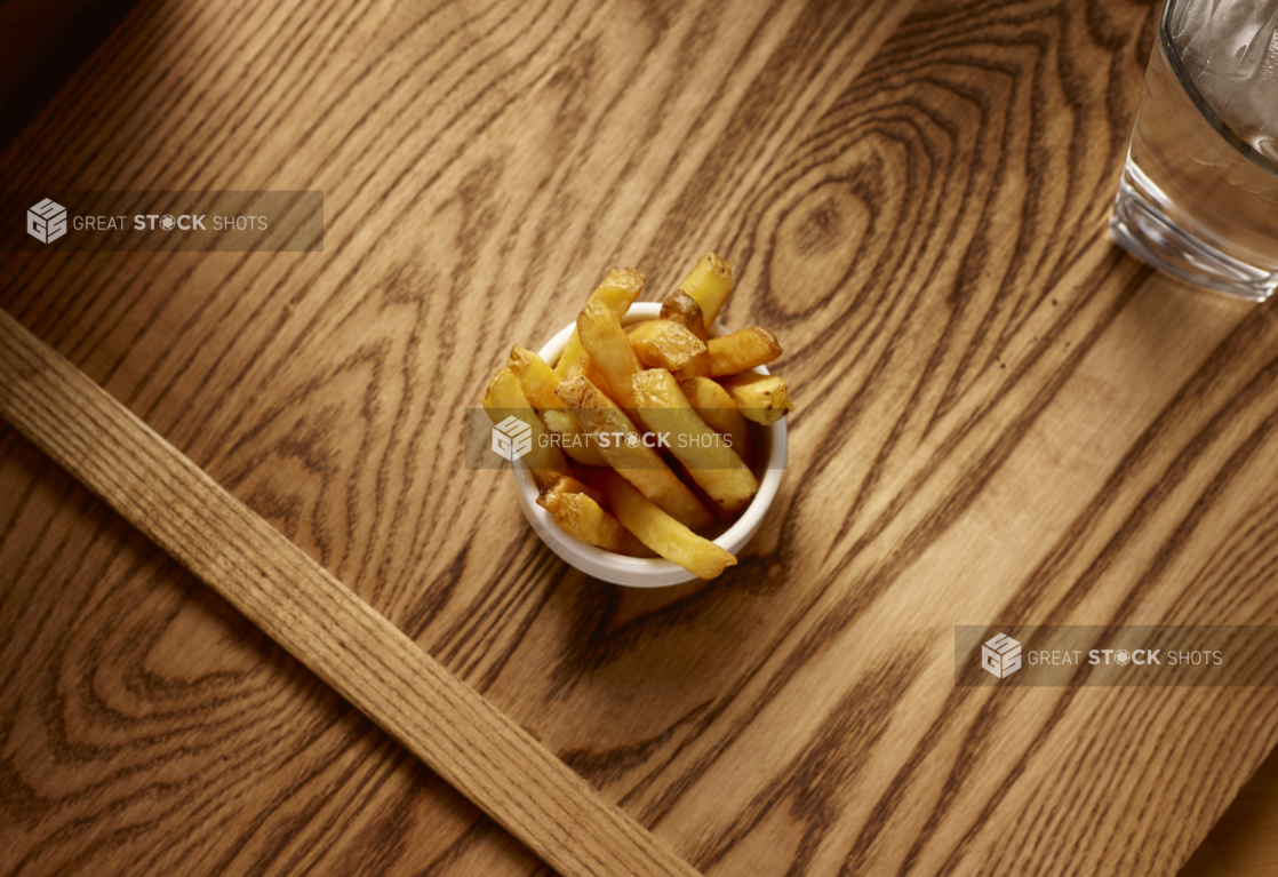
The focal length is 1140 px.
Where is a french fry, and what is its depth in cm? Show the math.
Pixel: (631, 453)
Edges: (564, 381), (702, 527)
Size in the image = sqrt((702 - 564)^2 + (527 - 381)^2) = 201 px
True size ≈ 6.7 cm
Depth = focal length * true size / size in the image = 1140 * 6.7 / 201 = 38.0 cm
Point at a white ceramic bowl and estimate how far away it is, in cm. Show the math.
Pixel: (651, 565)
Edges: (543, 540), (787, 435)
Size in the image = sqrt((787 - 543)^2 + (540 - 435)^2) = 266 px
True size ≈ 9.7 cm
Depth = focal length * true size / size in the image = 1140 * 9.7 / 266 = 41.6 cm
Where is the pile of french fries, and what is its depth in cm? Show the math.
Pixel: (641, 409)
Edges: (618, 552), (703, 256)
Size in the image = sqrt((703 - 618)^2 + (552 - 256)^2) = 308 px
True size ≈ 10.7 cm
Depth = focal length * true size / size in the image = 1140 * 10.7 / 308 = 39.6 cm
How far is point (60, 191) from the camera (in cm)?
50.6
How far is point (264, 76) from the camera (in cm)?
51.6
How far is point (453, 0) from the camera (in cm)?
52.3
